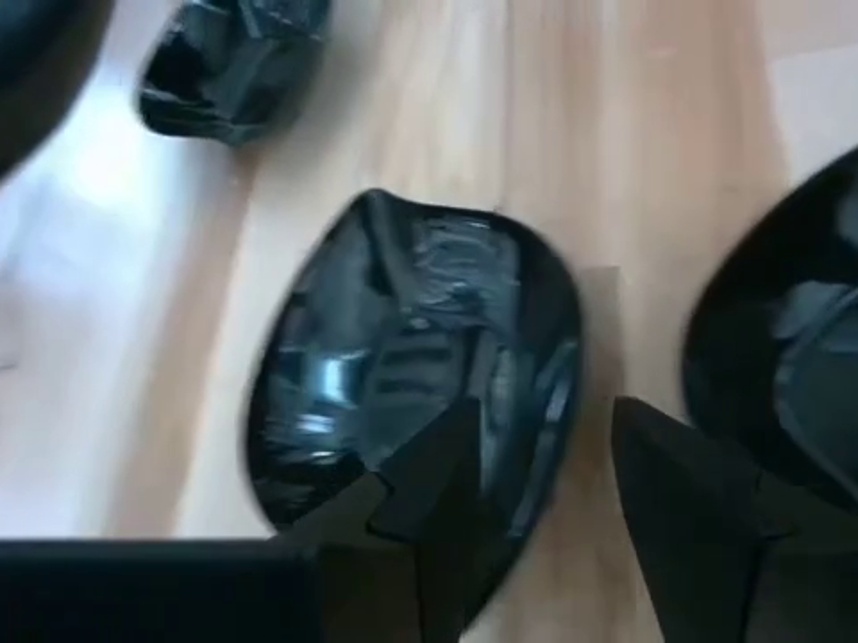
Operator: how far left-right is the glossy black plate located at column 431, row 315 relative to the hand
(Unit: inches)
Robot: left 1.0 inches
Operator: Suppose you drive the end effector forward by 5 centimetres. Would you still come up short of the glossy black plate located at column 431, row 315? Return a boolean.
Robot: false
